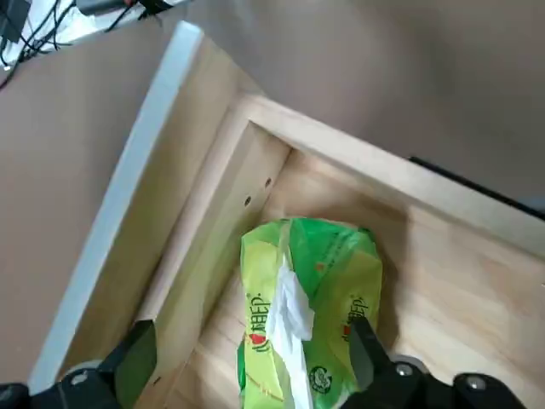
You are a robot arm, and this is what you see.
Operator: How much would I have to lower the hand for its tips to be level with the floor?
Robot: 28.6 cm
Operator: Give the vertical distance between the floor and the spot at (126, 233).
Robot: 29.7 cm
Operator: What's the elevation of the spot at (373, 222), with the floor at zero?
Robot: 17.6 cm
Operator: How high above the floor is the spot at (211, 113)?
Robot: 27.4 cm
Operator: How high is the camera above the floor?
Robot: 43.1 cm
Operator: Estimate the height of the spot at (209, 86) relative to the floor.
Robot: 28.6 cm
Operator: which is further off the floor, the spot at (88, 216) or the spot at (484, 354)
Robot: the spot at (484, 354)
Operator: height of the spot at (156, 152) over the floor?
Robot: 30.1 cm
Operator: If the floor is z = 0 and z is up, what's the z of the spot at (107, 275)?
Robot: 29.7 cm
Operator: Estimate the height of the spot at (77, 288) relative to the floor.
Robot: 30.4 cm
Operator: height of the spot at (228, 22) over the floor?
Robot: 0.0 cm
